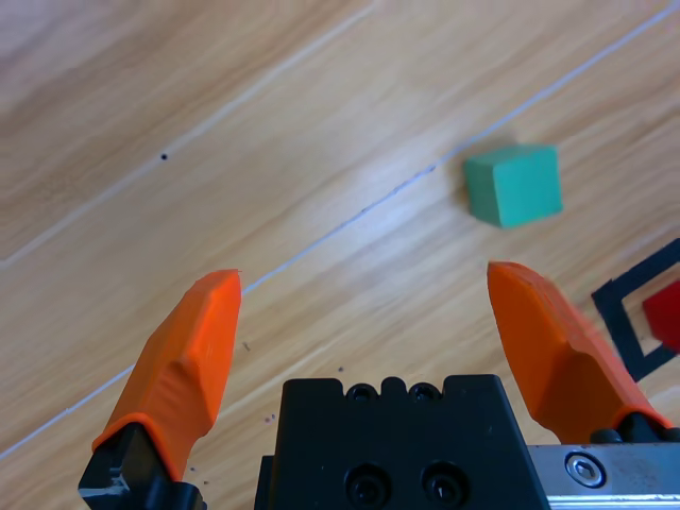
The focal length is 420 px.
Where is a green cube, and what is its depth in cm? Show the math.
Pixel: (512, 186)
Edge pixels: (468, 194), (559, 178)
Size in pixels = √((559 − 468)² + (194 − 178)²) = 92 px
Real size ≈ 5.4 cm
Depth = focal length × real size / size in pixels = 420 × 5.4 / 92 = 24.7 cm
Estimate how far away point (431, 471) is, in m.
0.06
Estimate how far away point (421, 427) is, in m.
0.07
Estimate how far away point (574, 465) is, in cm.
6.7
